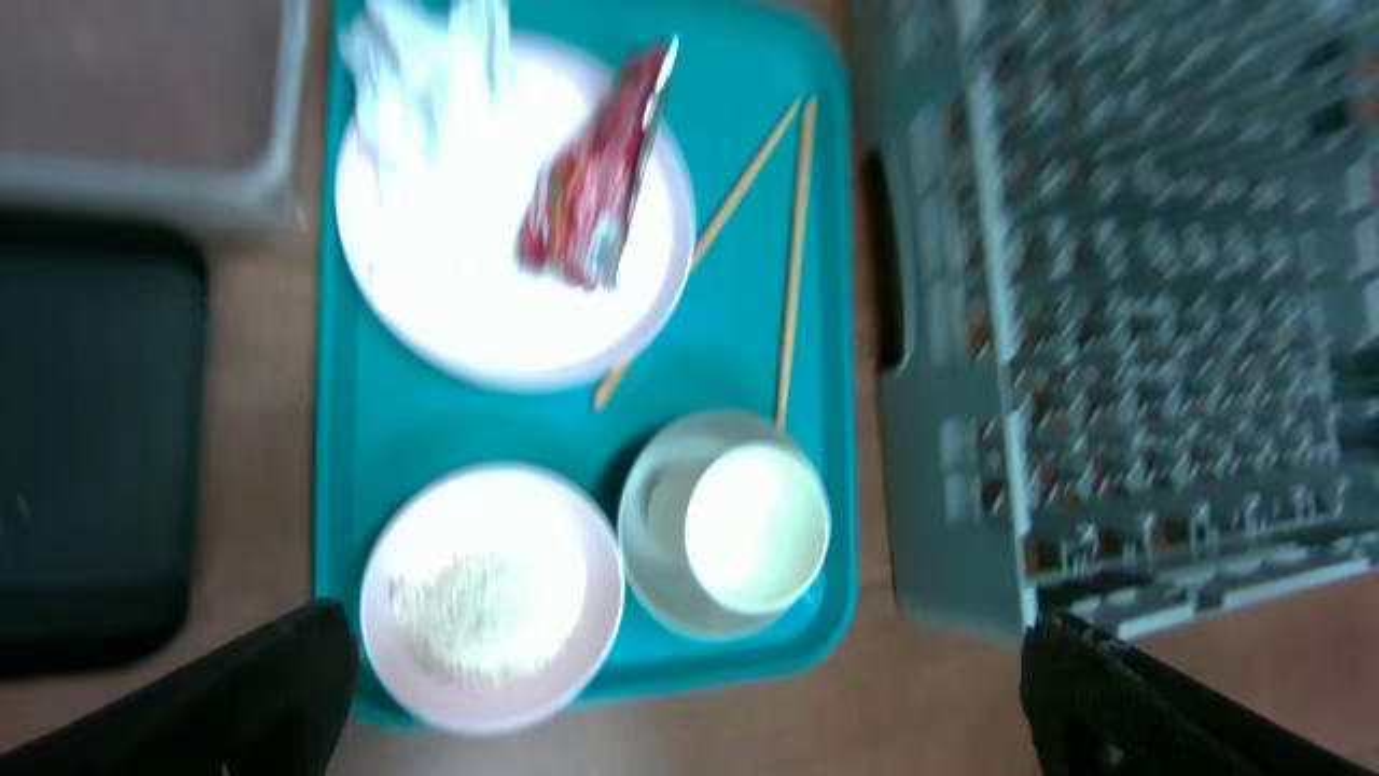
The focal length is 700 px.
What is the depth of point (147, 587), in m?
0.31
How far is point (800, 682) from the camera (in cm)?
43.6
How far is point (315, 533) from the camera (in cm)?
32.8
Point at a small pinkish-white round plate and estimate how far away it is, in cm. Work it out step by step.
Location: (496, 503)
Edges: (492, 464), (492, 733)
Size in pixels = 733 - 464 = 269 px
Real size ≈ 12.4 cm
Distance from the camera = focal length · real size / size in pixels = 700 · 12.4 / 269 = 32.3 cm
